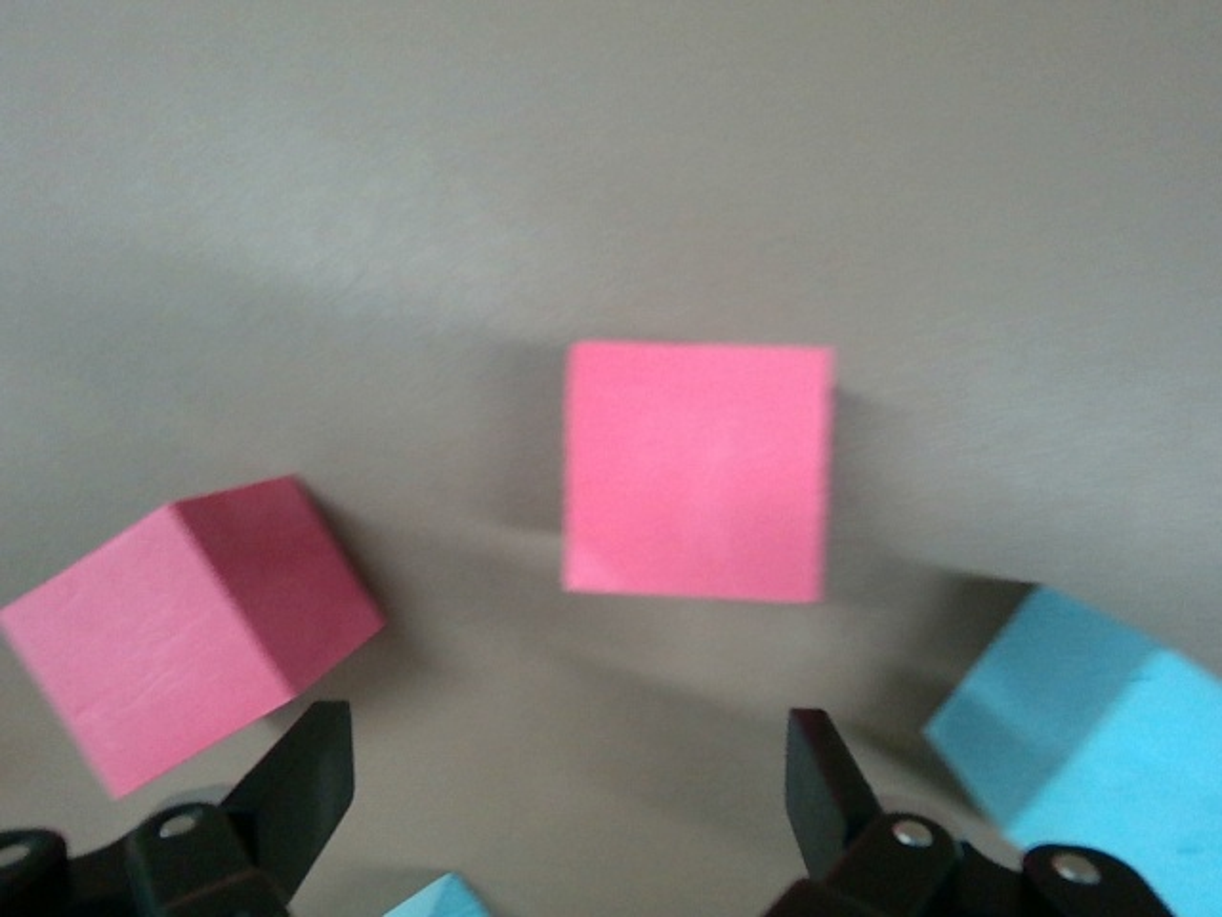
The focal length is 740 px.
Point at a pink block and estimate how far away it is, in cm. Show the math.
Pixel: (205, 616)
Opposite edges: (132, 528), (254, 717)
Apparent size = √((254 - 132)² + (717 - 528)²) = 225 px
Actual size ≈ 5.7 cm
Depth = focal length × actual size / apparent size = 740 × 5.7 / 225 = 18.7 cm
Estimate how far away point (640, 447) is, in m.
0.17
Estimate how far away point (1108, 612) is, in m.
0.22
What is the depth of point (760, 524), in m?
0.17
